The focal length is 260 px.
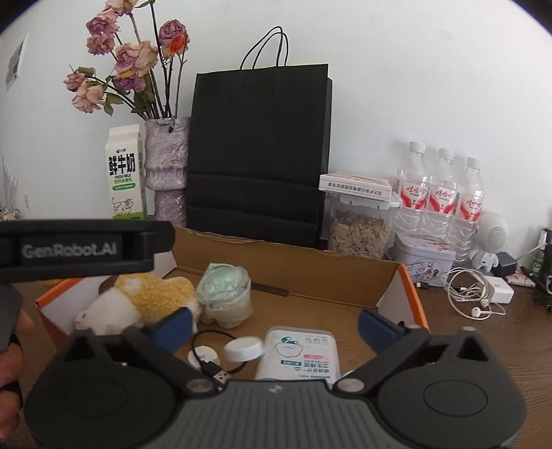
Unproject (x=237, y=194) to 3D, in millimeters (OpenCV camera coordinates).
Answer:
(-70, -96, 443)

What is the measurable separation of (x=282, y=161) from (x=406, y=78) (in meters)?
0.31

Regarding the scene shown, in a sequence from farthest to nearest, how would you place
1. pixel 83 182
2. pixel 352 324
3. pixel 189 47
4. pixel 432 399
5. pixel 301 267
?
pixel 83 182
pixel 189 47
pixel 301 267
pixel 352 324
pixel 432 399

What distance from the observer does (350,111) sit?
431 millimetres

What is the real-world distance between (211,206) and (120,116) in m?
0.46

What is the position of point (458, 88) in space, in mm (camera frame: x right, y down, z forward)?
(362, -322, 339)

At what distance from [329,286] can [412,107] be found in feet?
1.26

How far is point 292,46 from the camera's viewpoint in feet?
1.33

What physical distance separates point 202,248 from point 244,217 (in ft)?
0.42

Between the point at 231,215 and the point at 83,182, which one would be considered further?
the point at 83,182

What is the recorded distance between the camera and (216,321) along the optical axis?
10.46 inches

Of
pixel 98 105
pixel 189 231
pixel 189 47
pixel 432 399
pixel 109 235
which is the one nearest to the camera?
pixel 432 399

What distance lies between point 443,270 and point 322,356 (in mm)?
304

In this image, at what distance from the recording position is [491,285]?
32.1 cm

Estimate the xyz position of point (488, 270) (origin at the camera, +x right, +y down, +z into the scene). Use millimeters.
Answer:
(443, 45, 403)

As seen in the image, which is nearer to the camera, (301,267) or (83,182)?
(301,267)

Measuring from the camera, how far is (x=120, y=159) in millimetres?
421

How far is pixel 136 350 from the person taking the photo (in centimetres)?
6.8

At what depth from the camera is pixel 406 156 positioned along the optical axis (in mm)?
431

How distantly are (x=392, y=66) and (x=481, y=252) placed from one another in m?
0.41

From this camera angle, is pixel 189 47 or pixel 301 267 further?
pixel 189 47

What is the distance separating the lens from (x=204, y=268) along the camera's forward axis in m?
0.36

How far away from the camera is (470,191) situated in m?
0.38
